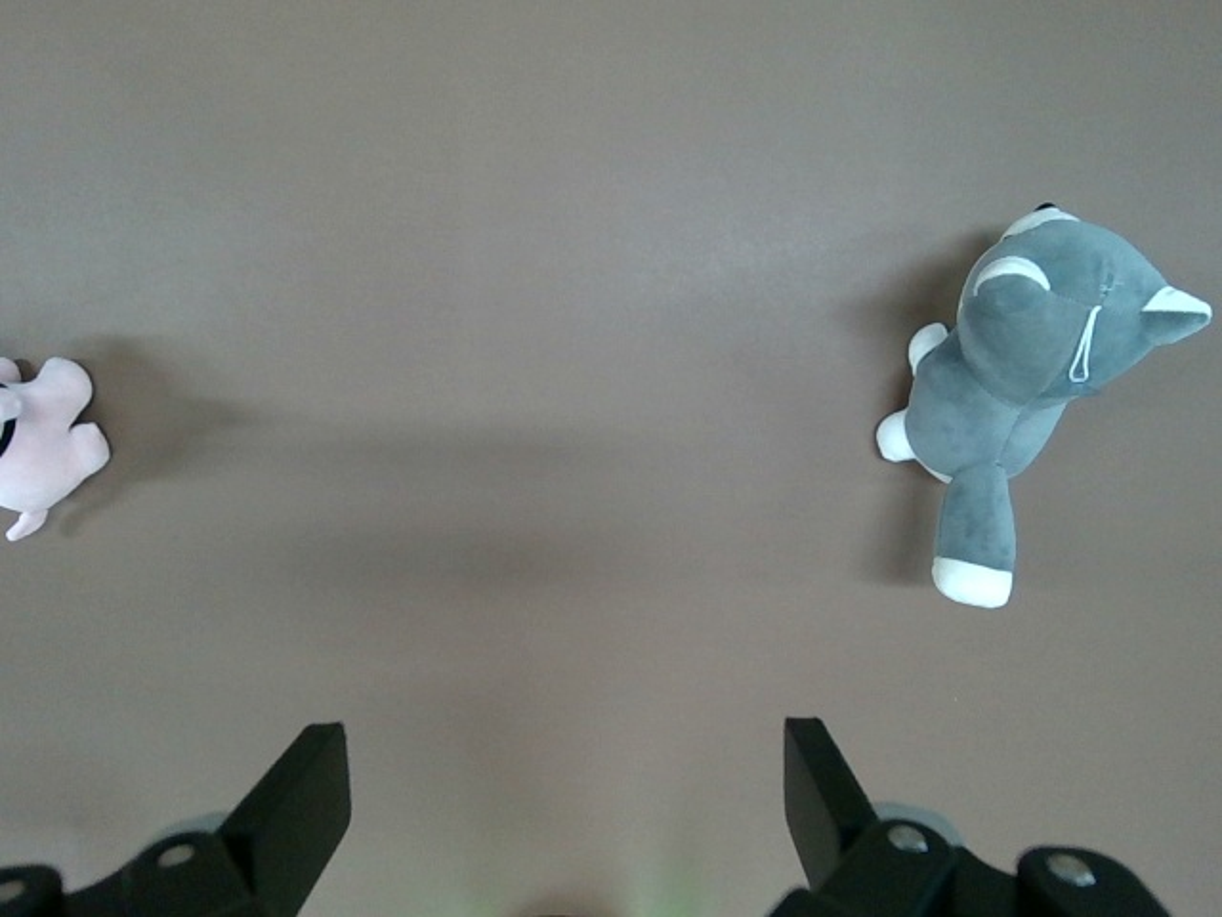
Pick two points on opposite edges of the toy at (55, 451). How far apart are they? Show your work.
Actual span ≈ 11.5 cm
Edges: (55, 358), (55, 503)
Apparent span = 503 - 358 = 145 px
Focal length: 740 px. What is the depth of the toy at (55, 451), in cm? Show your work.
Depth = focal length × actual span / apparent span = 740 × 11.5 / 145 = 58.7 cm
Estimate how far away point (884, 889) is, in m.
0.09
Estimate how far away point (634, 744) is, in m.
0.65
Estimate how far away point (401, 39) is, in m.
0.55
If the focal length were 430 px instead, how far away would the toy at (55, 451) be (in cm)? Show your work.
Depth = focal length × actual span / apparent span = 430 × 11.5 / 145 = 34.1 cm
